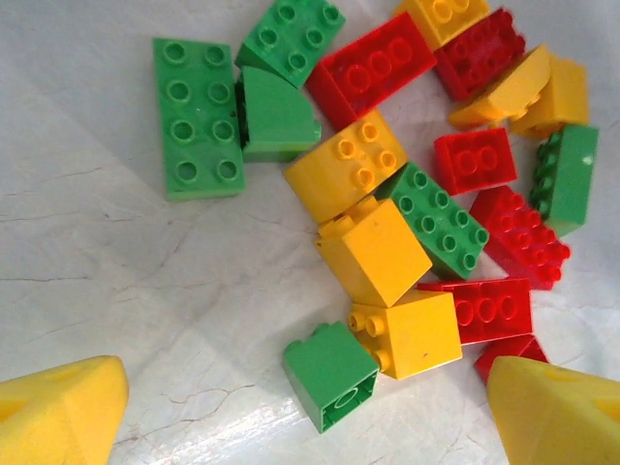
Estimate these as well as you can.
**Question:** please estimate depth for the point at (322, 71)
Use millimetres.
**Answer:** 177 millimetres or so.

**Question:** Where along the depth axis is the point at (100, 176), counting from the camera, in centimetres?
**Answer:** It's about 15.6 centimetres away.

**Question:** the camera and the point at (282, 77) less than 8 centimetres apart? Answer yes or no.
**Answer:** no

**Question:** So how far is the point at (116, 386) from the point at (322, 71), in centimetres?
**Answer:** roughly 15.2 centimetres

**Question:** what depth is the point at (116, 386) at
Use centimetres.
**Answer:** Looks like 8.9 centimetres.

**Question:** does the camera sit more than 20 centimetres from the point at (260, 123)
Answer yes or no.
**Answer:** no

